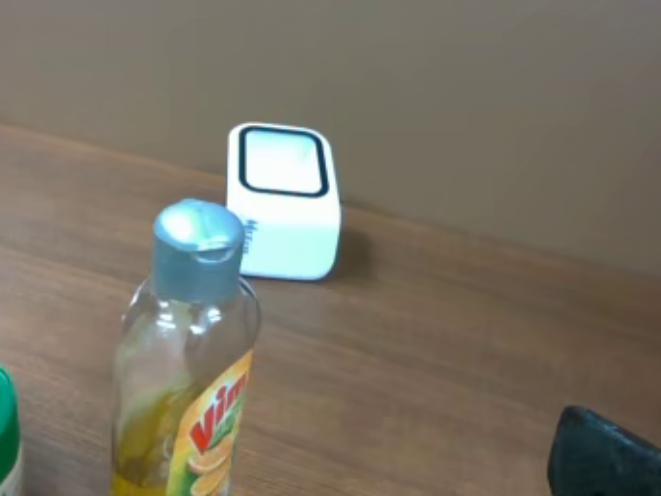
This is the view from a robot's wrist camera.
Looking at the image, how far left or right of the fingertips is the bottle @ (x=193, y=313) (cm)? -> Just about 2.0 cm left.
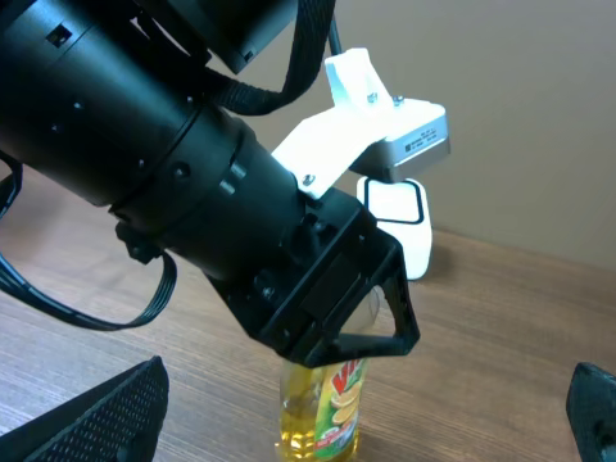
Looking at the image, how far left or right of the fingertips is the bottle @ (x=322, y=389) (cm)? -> Just about 2.5 cm left.
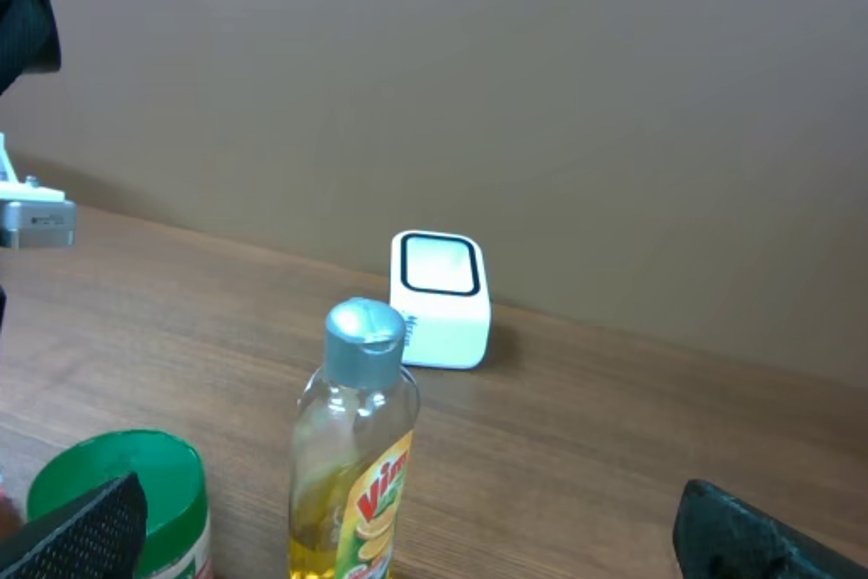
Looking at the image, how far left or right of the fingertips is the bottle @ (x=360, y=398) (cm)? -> Just about 2.0 cm left.
